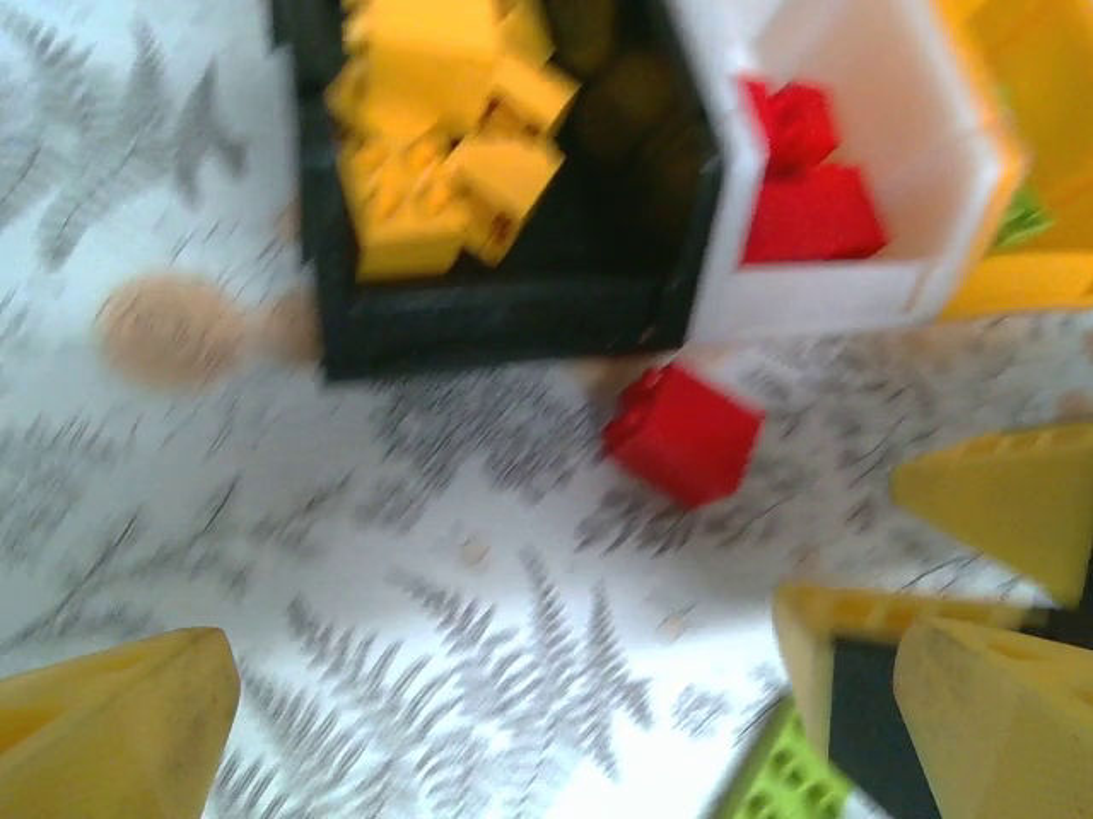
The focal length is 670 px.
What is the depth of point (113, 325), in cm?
20.0
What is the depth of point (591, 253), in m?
0.259
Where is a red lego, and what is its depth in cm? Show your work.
Position in the image: (680, 435)
Edge pixels: (655, 487), (709, 386)
Span in pixels = √((709 − 655)² + (487 − 386)²) = 115 px
Actual span ≈ 4.0 cm
Depth = focal length × actual span / span in pixels = 670 × 4.0 / 115 = 23.3 cm
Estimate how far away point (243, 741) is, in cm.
17.8
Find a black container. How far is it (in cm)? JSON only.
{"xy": [598, 280], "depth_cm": 20.9}
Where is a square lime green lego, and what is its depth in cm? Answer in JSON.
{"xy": [783, 784], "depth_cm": 21.1}
